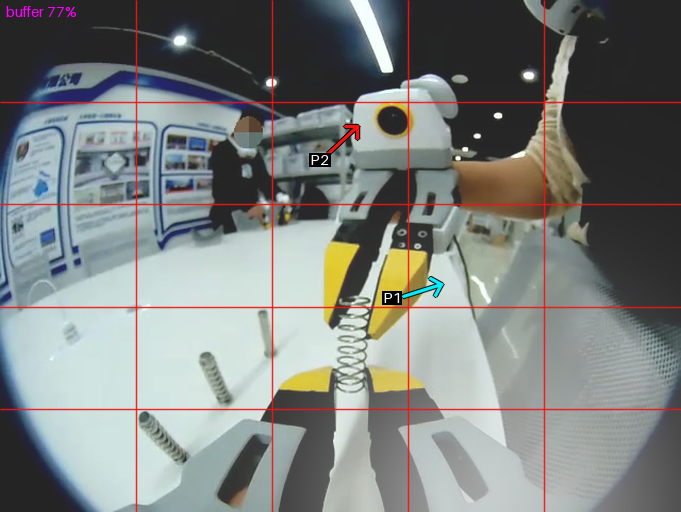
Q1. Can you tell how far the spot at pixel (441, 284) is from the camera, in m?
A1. 0.448 metres.

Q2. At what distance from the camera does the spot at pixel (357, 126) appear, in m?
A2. 0.146 metres.

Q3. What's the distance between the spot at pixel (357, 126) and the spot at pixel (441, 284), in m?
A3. 0.389 metres.

